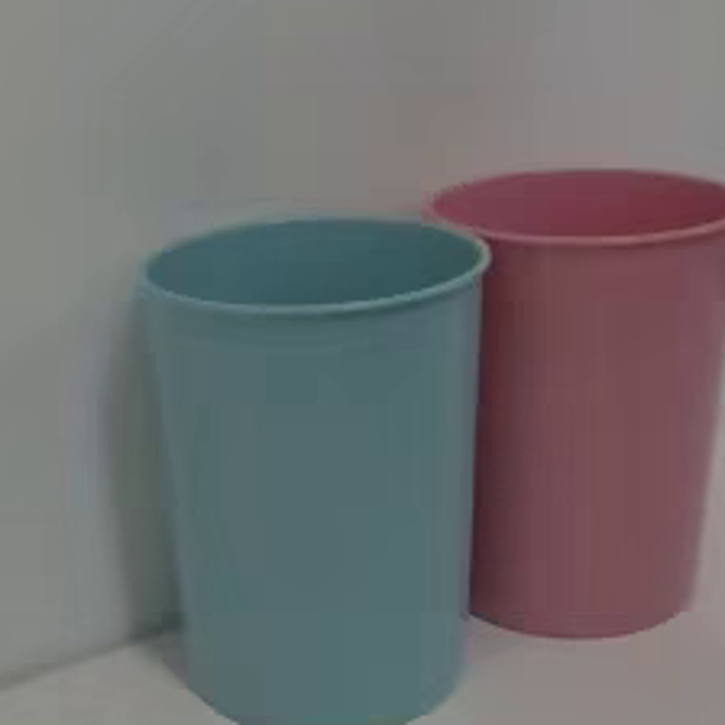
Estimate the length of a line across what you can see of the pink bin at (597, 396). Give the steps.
True size ≈ 27.1 cm
Opposite edges: (587, 169), (587, 639)
Apparent size = 639 - 169 = 470 px
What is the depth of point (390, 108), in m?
0.691
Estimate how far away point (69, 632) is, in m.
0.702
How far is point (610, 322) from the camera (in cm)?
60.6
